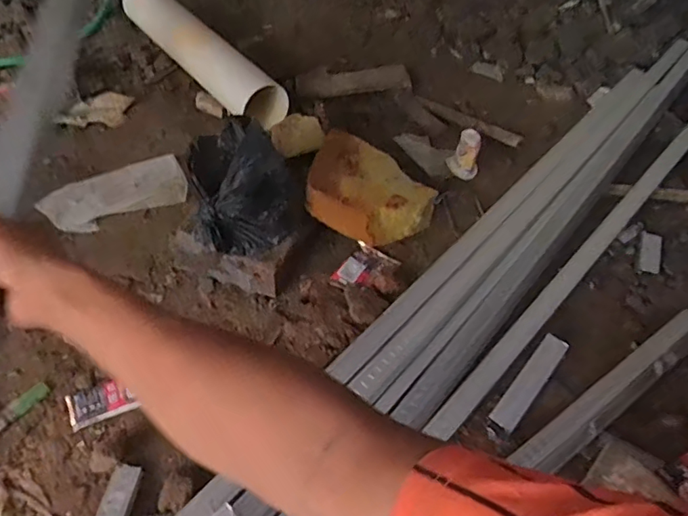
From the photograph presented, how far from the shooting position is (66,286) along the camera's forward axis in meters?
0.37

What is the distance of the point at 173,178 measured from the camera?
3.503 feet

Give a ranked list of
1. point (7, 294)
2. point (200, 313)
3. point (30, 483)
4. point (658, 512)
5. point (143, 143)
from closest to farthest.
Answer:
point (658, 512), point (7, 294), point (30, 483), point (200, 313), point (143, 143)

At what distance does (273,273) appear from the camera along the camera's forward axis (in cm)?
89.0

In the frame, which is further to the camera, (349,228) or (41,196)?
(41,196)

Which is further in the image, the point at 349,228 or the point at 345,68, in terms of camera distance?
the point at 345,68

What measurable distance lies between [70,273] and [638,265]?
93.4 centimetres

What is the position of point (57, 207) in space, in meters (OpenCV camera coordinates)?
(-0.541, -0.095, 1.012)

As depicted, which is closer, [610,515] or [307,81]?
[610,515]

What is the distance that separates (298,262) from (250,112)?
17.01 inches

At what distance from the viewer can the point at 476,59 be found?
1.42 metres

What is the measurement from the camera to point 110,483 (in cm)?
70.8

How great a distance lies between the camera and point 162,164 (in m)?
1.08

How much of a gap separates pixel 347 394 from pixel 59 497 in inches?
23.43

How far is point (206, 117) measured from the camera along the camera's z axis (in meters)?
1.21

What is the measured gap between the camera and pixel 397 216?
0.95 metres

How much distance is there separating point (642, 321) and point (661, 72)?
648mm

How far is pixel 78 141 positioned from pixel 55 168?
8.6 cm

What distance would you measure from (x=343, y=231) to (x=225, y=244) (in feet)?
0.68

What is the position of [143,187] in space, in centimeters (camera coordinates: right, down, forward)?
(-39.5, -14.0, 105.7)

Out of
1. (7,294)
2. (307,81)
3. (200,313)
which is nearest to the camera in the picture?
(7,294)

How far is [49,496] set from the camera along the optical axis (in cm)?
71.2

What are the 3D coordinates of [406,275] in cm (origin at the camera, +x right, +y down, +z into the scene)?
(11.1, 3.0, 94.6)
